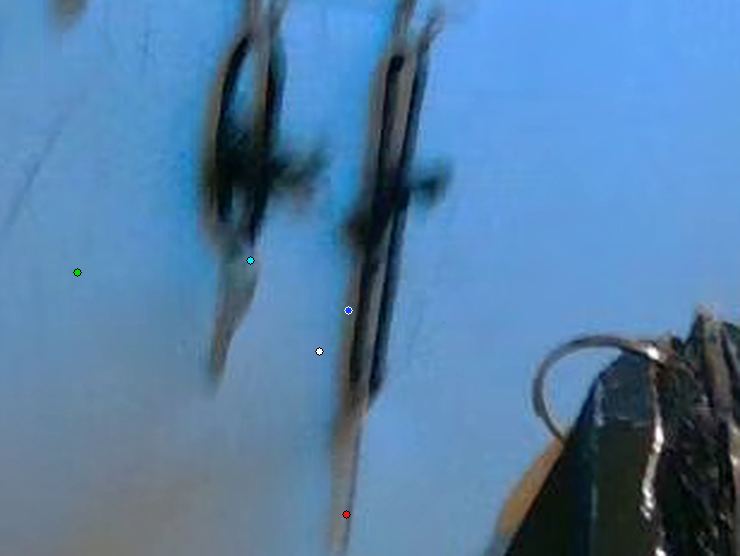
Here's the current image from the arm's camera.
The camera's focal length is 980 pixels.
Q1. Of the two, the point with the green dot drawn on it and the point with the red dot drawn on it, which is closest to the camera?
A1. The nearer one is the point with the green dot drawn on it.

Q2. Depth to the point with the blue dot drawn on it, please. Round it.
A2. It's 10 inches away.

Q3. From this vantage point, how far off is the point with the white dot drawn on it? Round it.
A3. About 10 inches from the camera.

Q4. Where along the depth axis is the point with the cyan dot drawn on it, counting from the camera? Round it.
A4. Estimated at 9 inches.

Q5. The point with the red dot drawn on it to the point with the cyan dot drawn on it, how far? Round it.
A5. About 3 inches apart.

